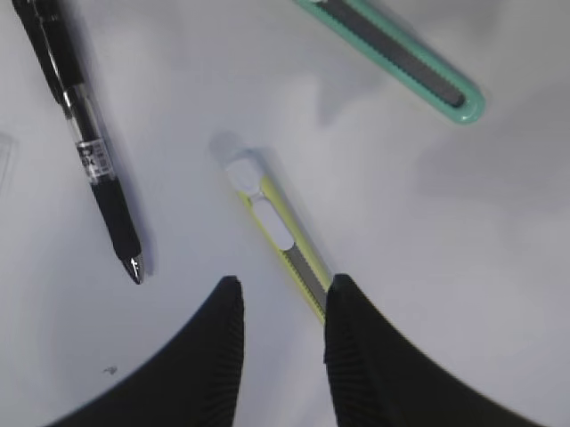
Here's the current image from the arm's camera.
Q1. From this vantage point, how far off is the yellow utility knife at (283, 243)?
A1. 7.7 inches.

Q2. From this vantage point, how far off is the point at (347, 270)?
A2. 8.5 inches.

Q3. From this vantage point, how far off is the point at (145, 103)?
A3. 7.4 inches.

